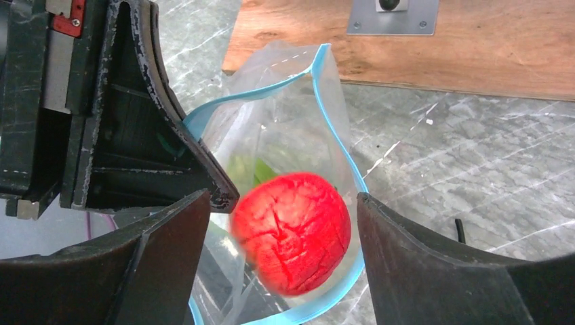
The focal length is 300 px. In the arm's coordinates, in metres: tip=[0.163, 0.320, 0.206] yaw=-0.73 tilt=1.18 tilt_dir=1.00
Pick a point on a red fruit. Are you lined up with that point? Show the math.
Red fruit: at (290, 223)
Where the gripper would land, going straight down: (288, 200)
Offset right in the picture ≈ 0.001 m
Offset up in the picture ≈ -0.011 m
Picture right, in the arm's axes = (cos(yaw), sin(yaw)) = (cos(-0.73), sin(-0.73)) = (0.745, -0.667)
Picture up, in the arm's axes = (-sin(yaw), cos(yaw)) = (0.667, 0.745)
Move = offset right × picture right + offset up × picture up = 0.001 × (0.745, -0.667) + (-0.011) × (0.667, 0.745) = (-0.007, -0.009) m
Goal = tip + move = (0.163, 0.320) + (-0.007, -0.009) = (0.156, 0.311) m
Distance to move = √((-0.007)² + (-0.009)²) = 0.011 m
Lined up (within 0.02 m)? 0.011 < 0.02, so yes
